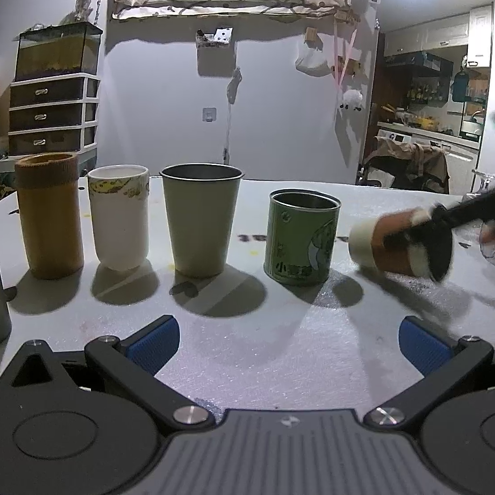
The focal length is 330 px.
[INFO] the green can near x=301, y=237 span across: 6.9 centimeters.
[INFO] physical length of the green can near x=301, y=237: 10.7 centimeters.
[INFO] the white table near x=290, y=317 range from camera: 28.3 centimeters.
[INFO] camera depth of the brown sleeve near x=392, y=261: 32.4 centimeters.
